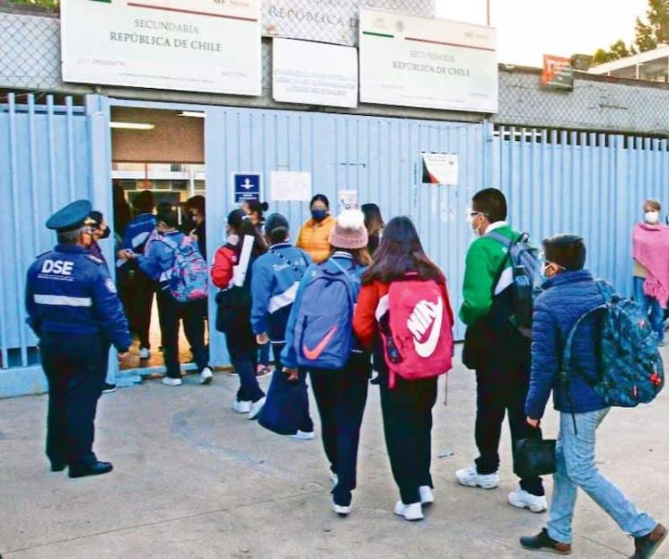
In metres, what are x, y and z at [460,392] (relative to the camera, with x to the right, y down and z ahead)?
(1.19, 1.07, 7.93)

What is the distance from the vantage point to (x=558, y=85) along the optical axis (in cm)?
1082

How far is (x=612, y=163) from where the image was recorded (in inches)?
450

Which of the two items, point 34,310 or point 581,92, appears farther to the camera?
point 581,92

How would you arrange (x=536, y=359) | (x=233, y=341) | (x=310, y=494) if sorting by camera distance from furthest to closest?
(x=233, y=341), (x=310, y=494), (x=536, y=359)

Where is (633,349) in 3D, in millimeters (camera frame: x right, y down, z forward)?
(1385, 322, 3881)

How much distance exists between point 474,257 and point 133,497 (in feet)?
8.28

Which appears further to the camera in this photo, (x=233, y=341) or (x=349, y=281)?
(x=233, y=341)

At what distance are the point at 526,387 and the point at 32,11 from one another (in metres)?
5.44

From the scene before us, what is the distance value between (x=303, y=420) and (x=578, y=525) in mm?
2244

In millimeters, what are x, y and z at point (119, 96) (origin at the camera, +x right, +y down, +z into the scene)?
(-2023, -1722, 7895)

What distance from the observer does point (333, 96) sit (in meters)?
8.98

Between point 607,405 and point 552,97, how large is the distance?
7.63 meters

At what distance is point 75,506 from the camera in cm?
498

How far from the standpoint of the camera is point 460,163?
999 centimetres

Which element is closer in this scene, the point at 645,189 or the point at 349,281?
the point at 349,281

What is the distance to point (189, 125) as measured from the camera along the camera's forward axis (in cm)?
1009

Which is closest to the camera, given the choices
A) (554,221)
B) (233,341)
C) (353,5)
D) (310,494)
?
(310,494)

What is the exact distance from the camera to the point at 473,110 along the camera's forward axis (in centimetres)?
1002

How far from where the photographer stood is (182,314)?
8.19 metres

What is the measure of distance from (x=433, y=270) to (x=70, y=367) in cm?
251

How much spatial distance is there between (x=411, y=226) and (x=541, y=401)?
1.20m

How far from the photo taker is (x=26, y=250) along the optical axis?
297 inches
